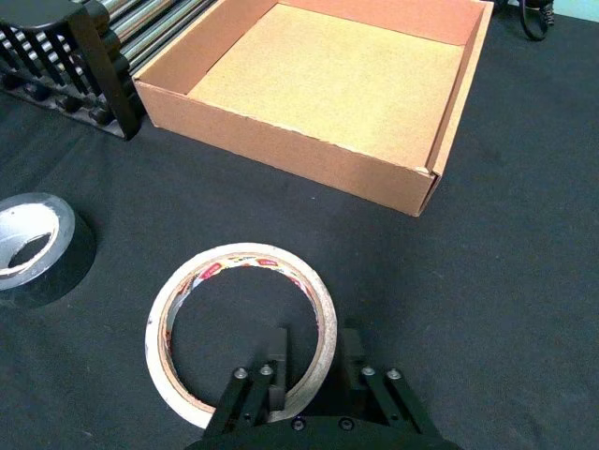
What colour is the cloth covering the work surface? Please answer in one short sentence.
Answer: The cloth is black.
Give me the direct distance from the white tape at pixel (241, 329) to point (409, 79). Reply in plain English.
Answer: That's roughly 23.6 cm.
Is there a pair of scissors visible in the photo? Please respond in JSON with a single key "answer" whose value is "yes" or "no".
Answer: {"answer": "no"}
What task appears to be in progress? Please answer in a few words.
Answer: Picking up a roll of tape.
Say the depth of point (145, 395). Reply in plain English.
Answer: It's about 17.1 cm away.
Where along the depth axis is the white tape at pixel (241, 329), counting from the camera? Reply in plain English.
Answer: Close to 18.8 cm.
